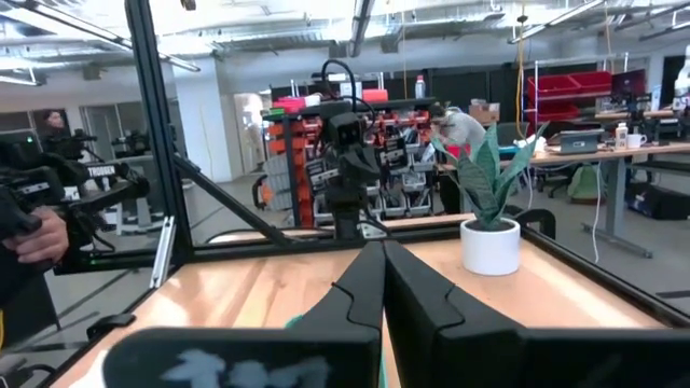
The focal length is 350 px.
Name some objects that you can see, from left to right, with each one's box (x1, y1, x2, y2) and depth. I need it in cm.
potted plant: [432, 125, 536, 276], 56.3 cm
cardboard box: [469, 100, 500, 124], 358.4 cm
red storage bin: [527, 75, 580, 102], 371.3 cm
red storage bin: [528, 103, 579, 123], 374.5 cm
green backpack: [567, 165, 605, 200], 352.0 cm
red storage bin: [569, 71, 612, 95], 369.8 cm
computer monitor: [611, 69, 647, 96], 348.8 cm
white bottle: [615, 122, 629, 151], 234.3 cm
black bag: [625, 182, 690, 220], 313.1 cm
white mug: [626, 134, 647, 149], 230.4 cm

